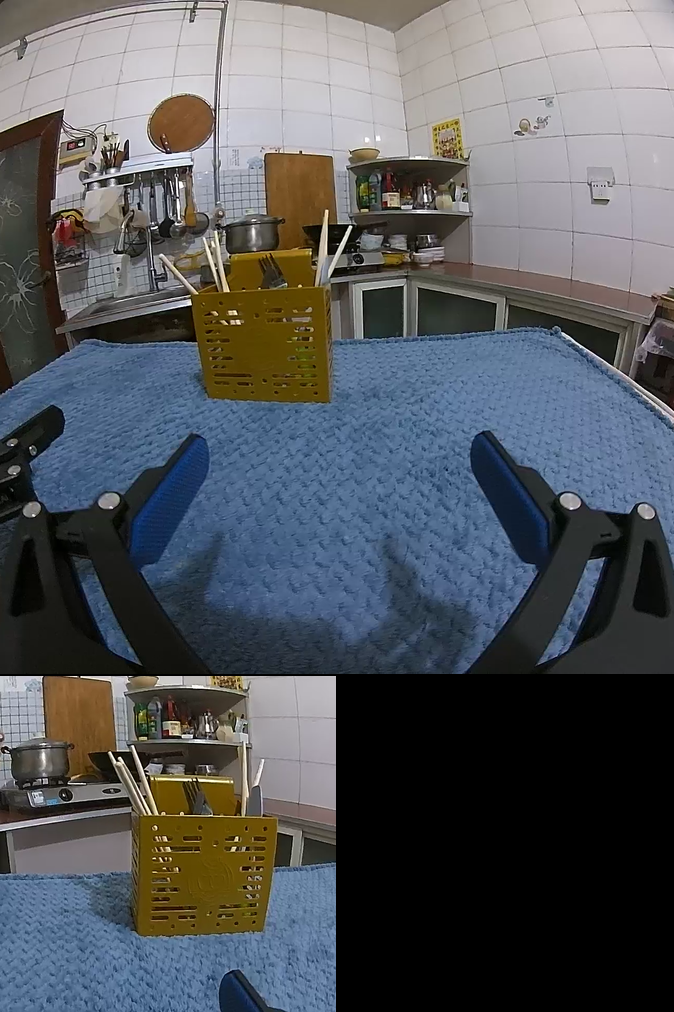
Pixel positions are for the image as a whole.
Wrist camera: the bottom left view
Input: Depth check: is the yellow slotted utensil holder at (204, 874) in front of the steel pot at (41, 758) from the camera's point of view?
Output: Yes
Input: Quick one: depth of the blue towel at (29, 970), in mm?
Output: 258 millimetres
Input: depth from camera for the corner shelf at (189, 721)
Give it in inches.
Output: 76 inches
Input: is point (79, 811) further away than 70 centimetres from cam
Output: Yes
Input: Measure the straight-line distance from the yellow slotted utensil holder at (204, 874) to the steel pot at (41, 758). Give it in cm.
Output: 106 centimetres
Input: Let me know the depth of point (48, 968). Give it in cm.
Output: 27 centimetres
